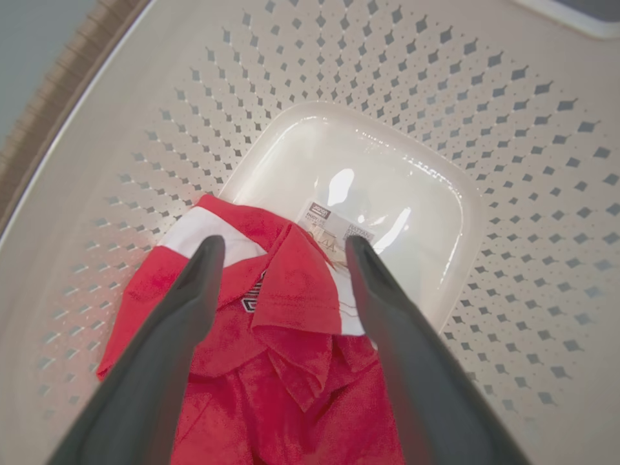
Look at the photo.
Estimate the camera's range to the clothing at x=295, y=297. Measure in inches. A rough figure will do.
Its depth is about 7 in.
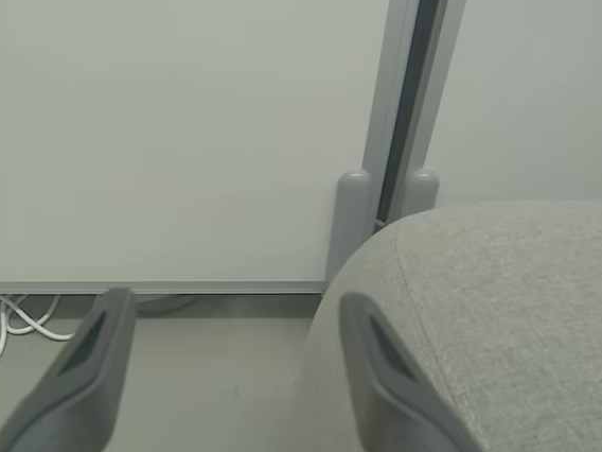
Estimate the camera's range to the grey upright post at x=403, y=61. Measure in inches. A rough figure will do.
Its depth is about 23 in.
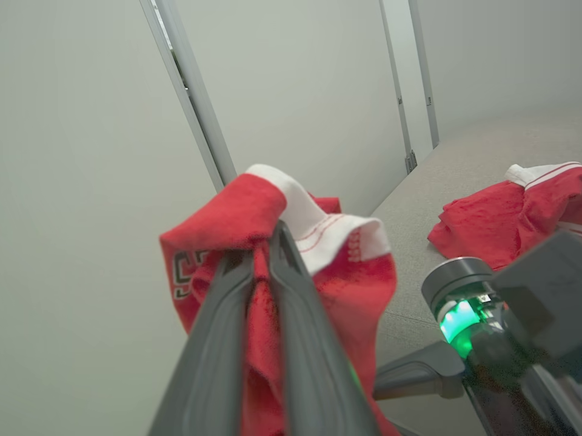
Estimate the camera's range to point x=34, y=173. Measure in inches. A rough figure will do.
Its depth is about 17 in.
